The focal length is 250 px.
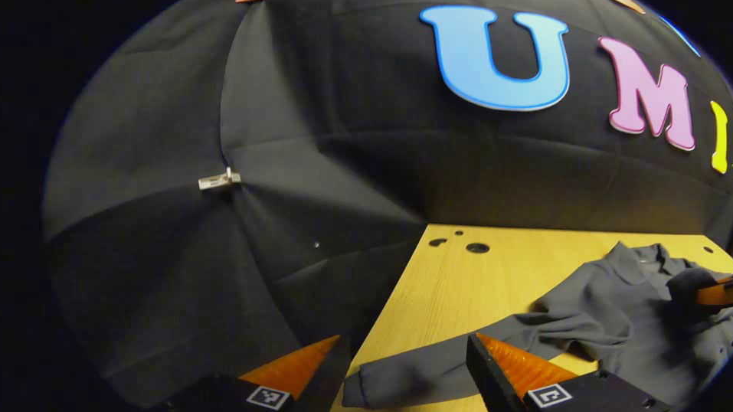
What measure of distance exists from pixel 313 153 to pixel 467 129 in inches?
14.32

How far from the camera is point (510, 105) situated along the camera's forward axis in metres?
0.40

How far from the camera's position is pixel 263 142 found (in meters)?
0.54

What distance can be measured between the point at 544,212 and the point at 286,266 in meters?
0.68

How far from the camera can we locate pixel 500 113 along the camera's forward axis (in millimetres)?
425

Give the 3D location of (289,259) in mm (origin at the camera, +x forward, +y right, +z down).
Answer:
(581, -198, 148)

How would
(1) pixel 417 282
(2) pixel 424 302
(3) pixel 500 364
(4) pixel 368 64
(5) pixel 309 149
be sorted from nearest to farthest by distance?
(3) pixel 500 364 < (2) pixel 424 302 < (1) pixel 417 282 < (4) pixel 368 64 < (5) pixel 309 149

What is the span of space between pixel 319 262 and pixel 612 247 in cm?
77.1

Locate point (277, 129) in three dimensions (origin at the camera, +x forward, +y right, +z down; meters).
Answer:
(0.549, -0.222, -0.215)

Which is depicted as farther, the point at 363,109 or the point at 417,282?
the point at 363,109

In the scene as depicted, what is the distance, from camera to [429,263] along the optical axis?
47.6cm

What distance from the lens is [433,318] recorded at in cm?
31.0

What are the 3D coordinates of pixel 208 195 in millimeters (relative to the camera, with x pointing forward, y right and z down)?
(456, -346, -35)

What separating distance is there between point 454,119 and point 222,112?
538 millimetres

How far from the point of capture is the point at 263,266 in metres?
0.55

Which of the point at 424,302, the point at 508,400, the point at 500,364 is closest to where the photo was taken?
the point at 508,400

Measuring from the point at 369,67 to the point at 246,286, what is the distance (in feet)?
2.07

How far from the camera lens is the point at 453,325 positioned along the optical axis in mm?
286

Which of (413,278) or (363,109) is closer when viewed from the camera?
(413,278)

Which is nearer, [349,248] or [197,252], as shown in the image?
[197,252]

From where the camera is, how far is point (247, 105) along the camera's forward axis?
0.51 metres

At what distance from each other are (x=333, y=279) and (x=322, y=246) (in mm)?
107

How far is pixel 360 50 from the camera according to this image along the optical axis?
1.497 feet
